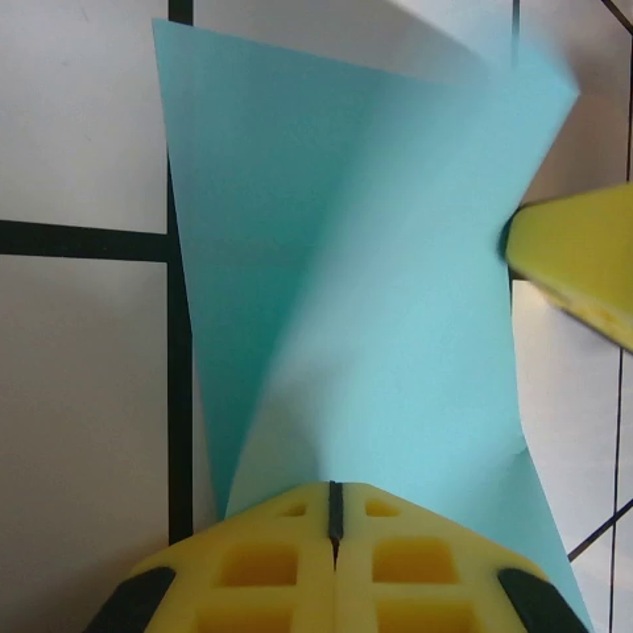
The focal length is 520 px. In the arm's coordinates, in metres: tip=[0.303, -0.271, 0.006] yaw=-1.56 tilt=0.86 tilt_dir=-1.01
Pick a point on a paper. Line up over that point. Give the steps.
Paper: at (348, 194)
Going straight down, the gripper lands at: (314, 500)
Gap right in the picture ≈ 0.009 m
Gap up in the picture ≈ 0.058 m
Picture right, in the arm's axes = (cos(yaw), sin(yaw)) = (cos(-1.56), sin(-1.56)) = (0.011, -1.000)
Picture up, in the arm's axes = (-sin(yaw), cos(yaw)) = (1.000, 0.011)
Move = gap right · picture right + gap up · picture up = 0.009 · (0.011, -1.000) + 0.058 · (1.000, 0.011) = (0.058, -0.008) m
Target = tip + move = (0.303, -0.271) + (0.058, -0.008) = (0.361, -0.279) m
Length of the move = √(0.058² + (-0.008)²) = 0.059 m
Lined up before moving (within 0.02 m)? 0.059 ≥ 0.02, so no
